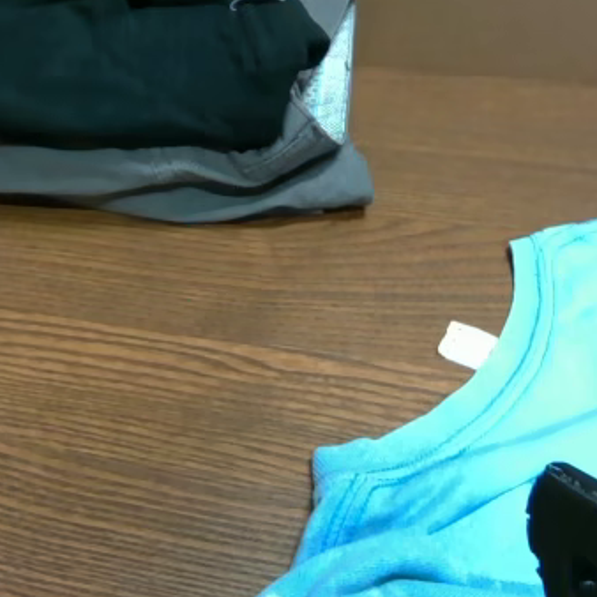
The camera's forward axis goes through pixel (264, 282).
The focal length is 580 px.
What move, in cm along the camera axes (x forward, y left, z up), would bring the gripper's fingertips exactly to the small white tag? [18.7, -10.1, 0.3]
